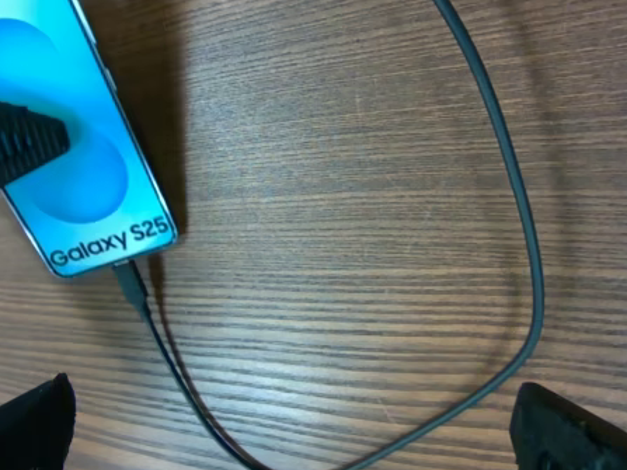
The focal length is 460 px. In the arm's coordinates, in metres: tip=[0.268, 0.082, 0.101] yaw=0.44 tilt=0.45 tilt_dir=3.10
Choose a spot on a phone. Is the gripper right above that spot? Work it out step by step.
Phone: pixel (3, 39)
Going straight down, the gripper lands at: (398, 263)
Gap right in the image ≈ -0.161 m
Gap up in the image ≈ 0.093 m
Image right, in the arm's axes = (cos(yaw), sin(yaw)) = (cos(0.44), sin(0.44)) = (0.905, 0.426)
Image up, in the arm's axes = (-sin(yaw), cos(yaw)) = (-0.426, 0.905)
Move = gap right × image right + gap up × image up = -0.161 × (0.905, 0.426) + 0.093 × (-0.426, 0.905) = (-0.185, 0.016) m
Goal = tip + move = (0.268, 0.082) + (-0.185, 0.016) = (0.083, 0.098) m
Length of the move = √((-0.185)² + 0.016²) = 0.186 m
Lined up (within 0.02 m)? 0.186 ≥ 0.02, so no
